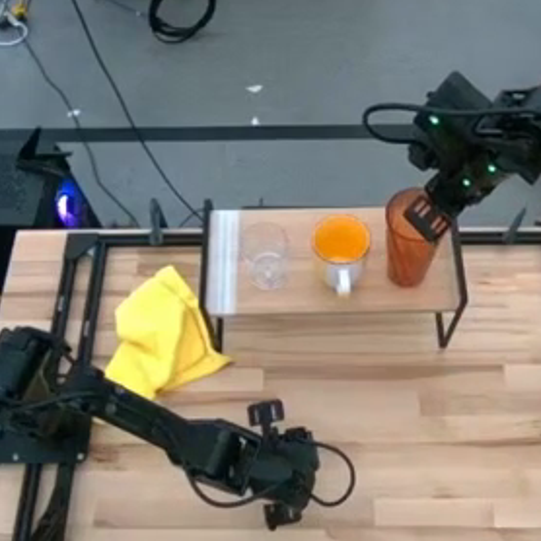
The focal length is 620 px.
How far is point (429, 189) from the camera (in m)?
0.81
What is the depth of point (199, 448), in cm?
74.7
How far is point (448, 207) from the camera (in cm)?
80.4
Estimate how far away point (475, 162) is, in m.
0.71
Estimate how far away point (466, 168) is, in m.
0.74
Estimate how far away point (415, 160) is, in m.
0.77
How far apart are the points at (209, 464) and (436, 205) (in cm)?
42.7
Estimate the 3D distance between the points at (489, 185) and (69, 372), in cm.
52.8
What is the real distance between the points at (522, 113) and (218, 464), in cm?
52.0
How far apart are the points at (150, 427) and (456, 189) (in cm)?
47.1
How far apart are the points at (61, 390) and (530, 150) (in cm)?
55.1
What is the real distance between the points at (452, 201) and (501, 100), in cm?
16.0
